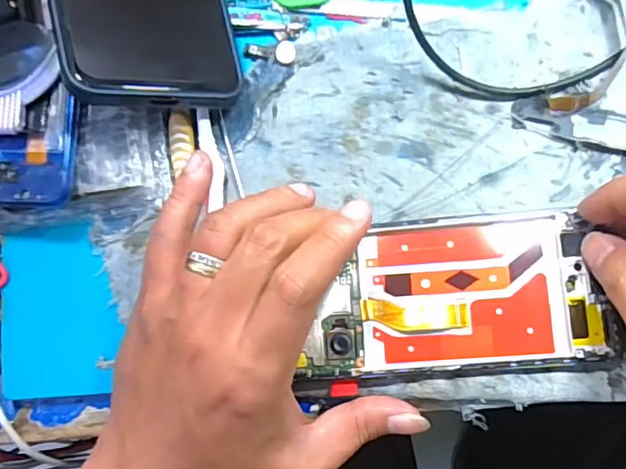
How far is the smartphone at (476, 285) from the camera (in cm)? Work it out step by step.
Edges: (298, 363), (615, 335)
Real size across the line of sight ≈ 15.2 cm
Size in the image = √((615 − 298)² + (363 − 335)²) = 318 px
Focal length ≈ 550 px
Distance from the camera = focal length × real size / size in the image = 550 × 15.2 / 318 = 26.3 cm
